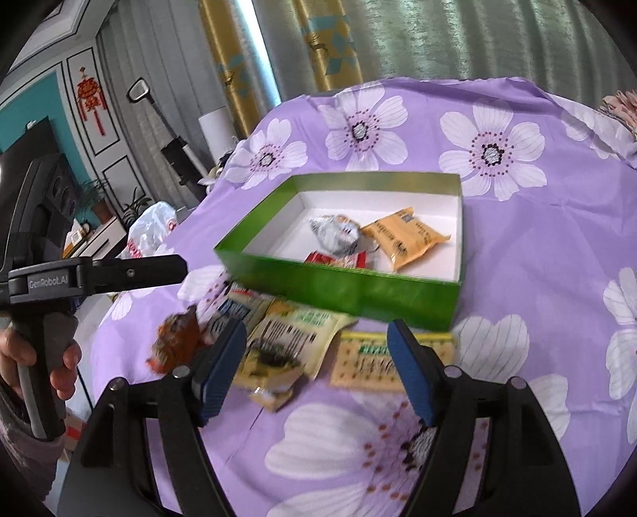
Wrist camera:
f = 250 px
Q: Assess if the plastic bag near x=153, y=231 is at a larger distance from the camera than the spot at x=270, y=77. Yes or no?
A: No
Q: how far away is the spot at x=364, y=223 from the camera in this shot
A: 354 millimeters
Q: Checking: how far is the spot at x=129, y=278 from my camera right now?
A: 103 millimeters
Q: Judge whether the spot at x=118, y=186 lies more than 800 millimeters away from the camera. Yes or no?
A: Yes
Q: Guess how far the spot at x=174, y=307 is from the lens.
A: 315 millimeters
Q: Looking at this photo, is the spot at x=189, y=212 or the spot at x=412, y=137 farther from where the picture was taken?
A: The spot at x=189, y=212
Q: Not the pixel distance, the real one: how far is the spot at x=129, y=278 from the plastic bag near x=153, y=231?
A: 806 millimeters
